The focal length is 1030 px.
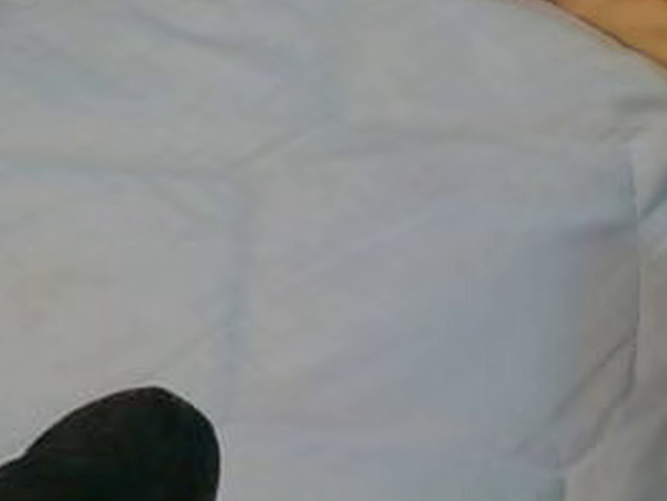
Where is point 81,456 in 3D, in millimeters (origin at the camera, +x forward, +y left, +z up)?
(83, 20, -17)

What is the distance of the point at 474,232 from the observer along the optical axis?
0.312 m

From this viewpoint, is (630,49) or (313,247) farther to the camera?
(630,49)

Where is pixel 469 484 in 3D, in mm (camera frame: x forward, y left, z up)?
(269, -36, -64)

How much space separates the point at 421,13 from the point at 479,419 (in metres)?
0.159

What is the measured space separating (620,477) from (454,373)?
0.188 ft

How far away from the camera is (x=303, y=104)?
13.52 inches

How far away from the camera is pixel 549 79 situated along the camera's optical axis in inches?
13.78

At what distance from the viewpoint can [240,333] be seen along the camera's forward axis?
289 mm

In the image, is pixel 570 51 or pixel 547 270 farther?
pixel 570 51

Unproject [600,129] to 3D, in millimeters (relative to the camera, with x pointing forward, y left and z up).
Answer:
(338, -88, 39)

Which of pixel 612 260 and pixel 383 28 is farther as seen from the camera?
pixel 383 28

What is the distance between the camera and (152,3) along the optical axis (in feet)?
1.244

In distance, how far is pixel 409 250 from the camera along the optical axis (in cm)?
30.6

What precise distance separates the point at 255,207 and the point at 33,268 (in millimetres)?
66

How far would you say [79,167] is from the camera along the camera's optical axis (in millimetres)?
330

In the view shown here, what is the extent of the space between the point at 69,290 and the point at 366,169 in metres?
0.096

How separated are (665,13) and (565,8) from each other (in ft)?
0.123

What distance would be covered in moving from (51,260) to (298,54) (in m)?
0.111

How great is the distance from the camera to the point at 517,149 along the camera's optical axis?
332 millimetres

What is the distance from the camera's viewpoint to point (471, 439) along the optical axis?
27.6 centimetres
